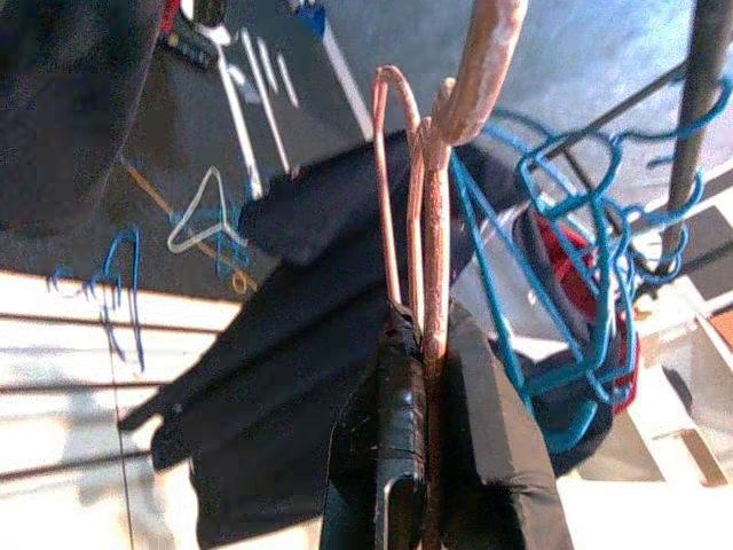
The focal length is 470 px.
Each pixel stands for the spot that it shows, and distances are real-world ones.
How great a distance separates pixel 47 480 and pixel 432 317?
2.809 ft

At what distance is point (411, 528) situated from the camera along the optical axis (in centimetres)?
6.0

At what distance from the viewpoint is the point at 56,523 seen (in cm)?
69.2

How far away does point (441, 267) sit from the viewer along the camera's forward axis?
8.2 cm

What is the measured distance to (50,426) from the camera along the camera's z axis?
0.73 metres

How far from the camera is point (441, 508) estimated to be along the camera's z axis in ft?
0.22

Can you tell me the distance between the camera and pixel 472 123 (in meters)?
0.07

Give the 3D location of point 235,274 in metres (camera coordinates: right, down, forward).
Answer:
(-0.348, 0.001, 1.192)

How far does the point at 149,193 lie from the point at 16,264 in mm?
343

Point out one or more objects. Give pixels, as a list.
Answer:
- pink hanger (434, 229)

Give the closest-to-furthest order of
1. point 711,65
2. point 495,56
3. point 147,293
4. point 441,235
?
1. point 495,56
2. point 441,235
3. point 711,65
4. point 147,293

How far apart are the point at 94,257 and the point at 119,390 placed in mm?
262

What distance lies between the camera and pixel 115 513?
29.70 inches

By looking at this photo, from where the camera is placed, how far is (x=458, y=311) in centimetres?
8.9

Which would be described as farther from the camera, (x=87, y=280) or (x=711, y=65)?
(x=87, y=280)

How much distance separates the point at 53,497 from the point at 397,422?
2.816ft

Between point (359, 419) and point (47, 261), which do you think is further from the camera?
point (47, 261)

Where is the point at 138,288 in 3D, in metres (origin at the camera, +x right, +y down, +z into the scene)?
(-0.474, 0.029, 0.943)
